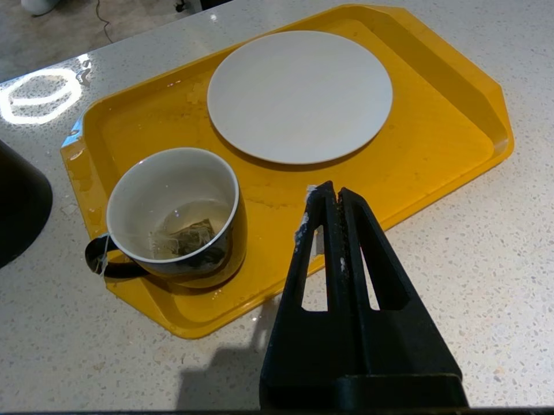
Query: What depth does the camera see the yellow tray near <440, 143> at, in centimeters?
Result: 39.0 centimeters
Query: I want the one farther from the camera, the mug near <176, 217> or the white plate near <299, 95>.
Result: The white plate
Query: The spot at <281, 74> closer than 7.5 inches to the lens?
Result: Nope
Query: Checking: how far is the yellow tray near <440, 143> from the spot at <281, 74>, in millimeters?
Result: 196 millimeters
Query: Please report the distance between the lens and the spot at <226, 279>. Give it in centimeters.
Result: 33.0 centimeters
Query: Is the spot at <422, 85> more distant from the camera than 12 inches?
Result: Yep
